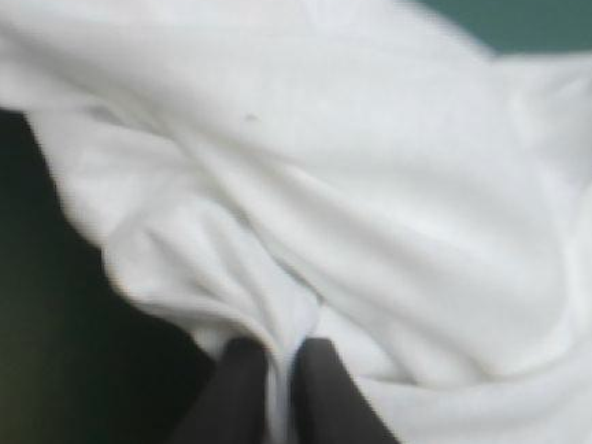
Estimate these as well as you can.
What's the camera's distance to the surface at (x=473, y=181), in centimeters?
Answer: 15 centimeters
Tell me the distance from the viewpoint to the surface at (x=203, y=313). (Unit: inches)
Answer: 5 inches
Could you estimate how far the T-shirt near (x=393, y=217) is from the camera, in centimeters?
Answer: 15 centimeters
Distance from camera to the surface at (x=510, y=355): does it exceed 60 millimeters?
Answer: Yes
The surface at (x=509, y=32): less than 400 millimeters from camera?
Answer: Yes
